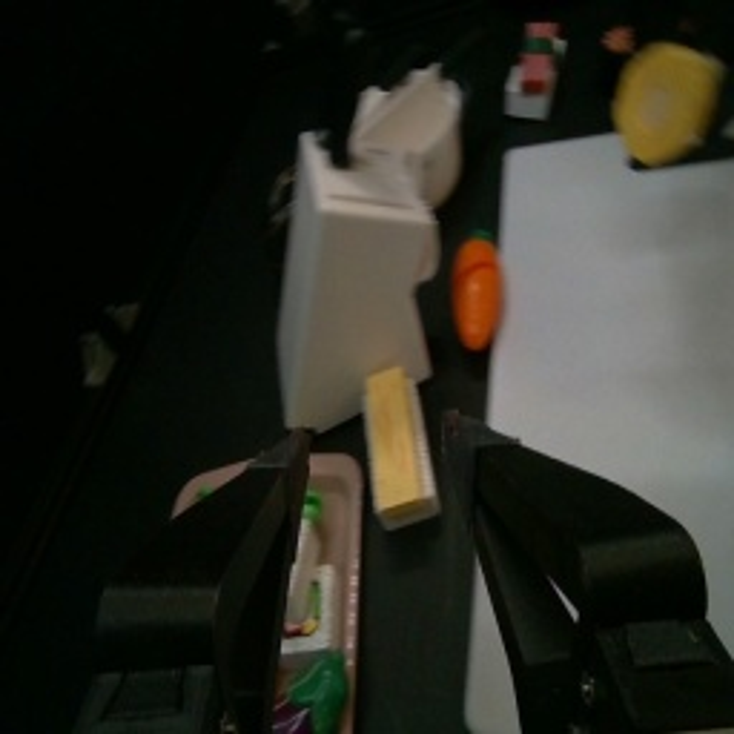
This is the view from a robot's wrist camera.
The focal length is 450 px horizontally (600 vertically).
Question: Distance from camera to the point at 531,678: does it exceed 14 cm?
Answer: nope

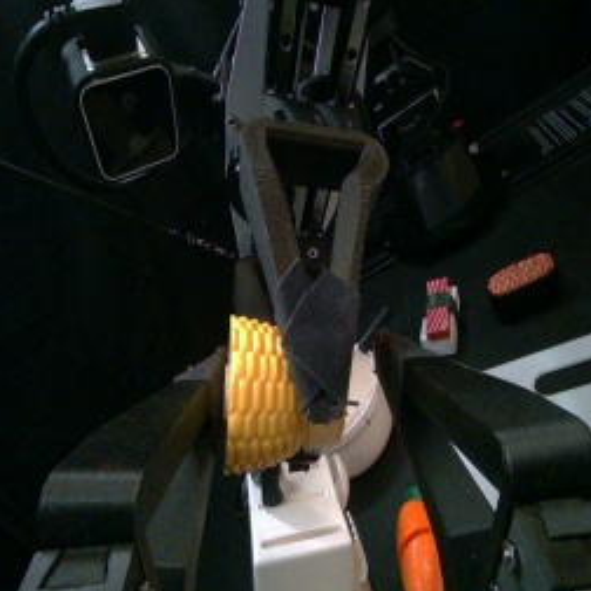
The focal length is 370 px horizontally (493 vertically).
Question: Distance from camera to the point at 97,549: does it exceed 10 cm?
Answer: nope

